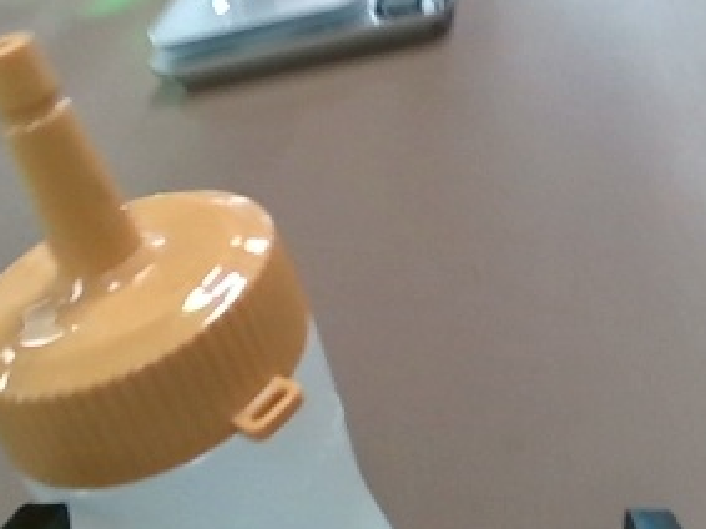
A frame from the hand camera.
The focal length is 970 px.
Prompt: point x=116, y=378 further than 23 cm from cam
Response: No.

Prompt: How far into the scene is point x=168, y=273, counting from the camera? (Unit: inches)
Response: Around 5.4 in.

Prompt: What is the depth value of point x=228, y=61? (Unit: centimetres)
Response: About 60.9 cm.

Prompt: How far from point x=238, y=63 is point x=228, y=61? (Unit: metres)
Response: ~0.007 m

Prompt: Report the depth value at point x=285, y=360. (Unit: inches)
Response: The depth is 5.6 in.

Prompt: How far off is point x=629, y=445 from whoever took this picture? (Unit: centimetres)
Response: About 29.9 cm from the camera.

